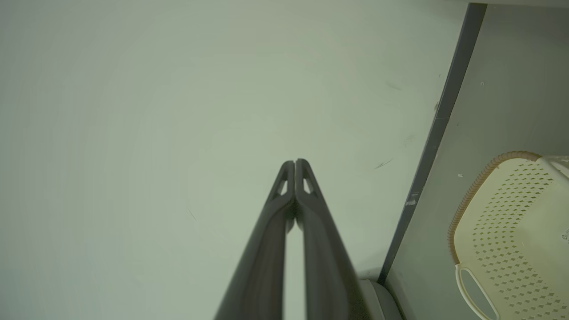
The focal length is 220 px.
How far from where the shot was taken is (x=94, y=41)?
392mm

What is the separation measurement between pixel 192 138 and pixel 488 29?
25.92 inches

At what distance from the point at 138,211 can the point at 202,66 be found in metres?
0.422

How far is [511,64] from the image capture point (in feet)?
1.248

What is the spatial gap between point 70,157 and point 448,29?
0.905 metres

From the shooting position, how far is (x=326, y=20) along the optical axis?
438mm

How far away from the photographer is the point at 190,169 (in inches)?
21.82

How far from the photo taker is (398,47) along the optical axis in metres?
0.491

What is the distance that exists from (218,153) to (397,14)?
0.500 meters

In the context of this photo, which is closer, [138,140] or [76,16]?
[76,16]

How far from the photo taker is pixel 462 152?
1.699ft

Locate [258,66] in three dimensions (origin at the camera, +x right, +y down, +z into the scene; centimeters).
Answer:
(-5.1, -19.6, 46.3)

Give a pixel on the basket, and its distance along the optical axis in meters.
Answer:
[507,231], 0.410 meters

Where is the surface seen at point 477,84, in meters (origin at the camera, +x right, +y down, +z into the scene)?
(0.415, -0.160, 0.454)

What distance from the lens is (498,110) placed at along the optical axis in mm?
418

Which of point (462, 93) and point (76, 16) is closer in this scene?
point (76, 16)

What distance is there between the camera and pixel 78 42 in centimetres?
38.7
